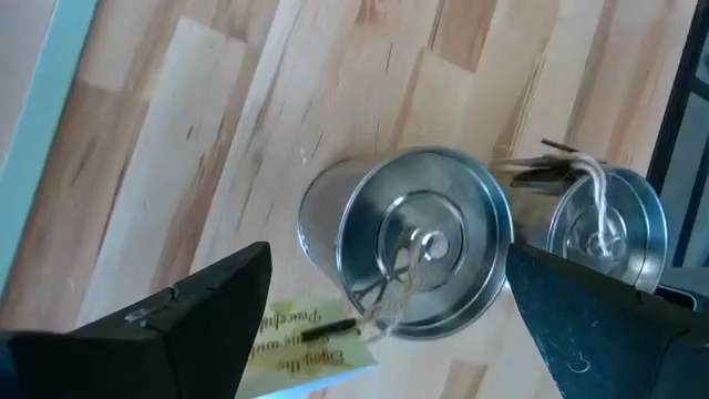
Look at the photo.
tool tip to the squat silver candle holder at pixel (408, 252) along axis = 0.029 metres
